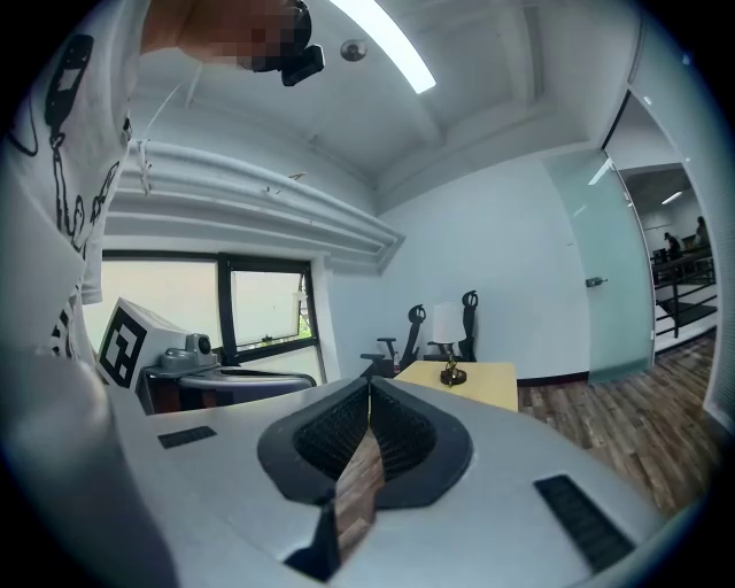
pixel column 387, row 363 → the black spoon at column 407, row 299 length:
Not in the image.
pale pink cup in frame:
Nope.
